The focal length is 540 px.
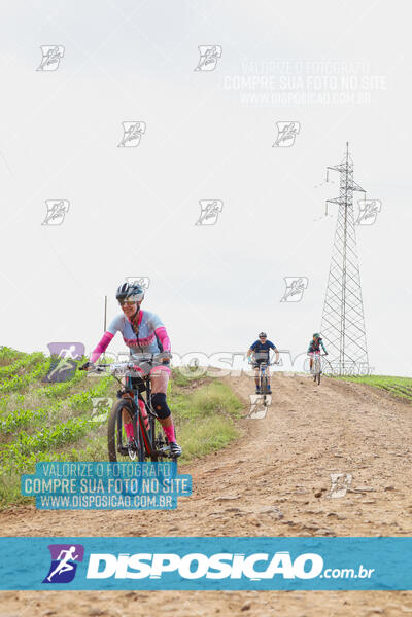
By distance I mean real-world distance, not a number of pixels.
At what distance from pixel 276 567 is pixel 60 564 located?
1914 mm

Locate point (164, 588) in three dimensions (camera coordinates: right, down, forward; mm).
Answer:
(-328, 2207, 4250)

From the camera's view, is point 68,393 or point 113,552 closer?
point 113,552

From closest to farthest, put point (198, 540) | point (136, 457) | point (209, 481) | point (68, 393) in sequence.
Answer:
point (198, 540) → point (136, 457) → point (209, 481) → point (68, 393)

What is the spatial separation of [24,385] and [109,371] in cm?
1706

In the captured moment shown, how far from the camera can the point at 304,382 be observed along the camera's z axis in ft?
87.6

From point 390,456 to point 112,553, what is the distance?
21.0 feet

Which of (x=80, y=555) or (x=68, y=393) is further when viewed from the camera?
(x=68, y=393)

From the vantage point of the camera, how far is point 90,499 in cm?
855

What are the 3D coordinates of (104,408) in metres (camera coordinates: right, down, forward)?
(-3.17, 3.13, 16.86)

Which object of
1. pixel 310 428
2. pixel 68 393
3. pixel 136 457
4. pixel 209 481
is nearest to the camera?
pixel 136 457

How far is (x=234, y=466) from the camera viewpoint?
33.1 feet

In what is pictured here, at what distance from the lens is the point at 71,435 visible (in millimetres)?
13227

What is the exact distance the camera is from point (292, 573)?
450 cm

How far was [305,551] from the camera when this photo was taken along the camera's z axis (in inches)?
189

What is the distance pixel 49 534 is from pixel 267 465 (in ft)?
14.8

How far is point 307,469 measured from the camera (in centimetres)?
884

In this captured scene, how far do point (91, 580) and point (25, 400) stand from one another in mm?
14735

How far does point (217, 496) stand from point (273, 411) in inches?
413

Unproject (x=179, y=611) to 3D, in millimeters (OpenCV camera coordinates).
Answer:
(-184, 2127, 3789)

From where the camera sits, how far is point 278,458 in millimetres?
10305

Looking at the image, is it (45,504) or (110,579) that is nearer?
(110,579)

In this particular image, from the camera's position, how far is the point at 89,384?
23641 mm
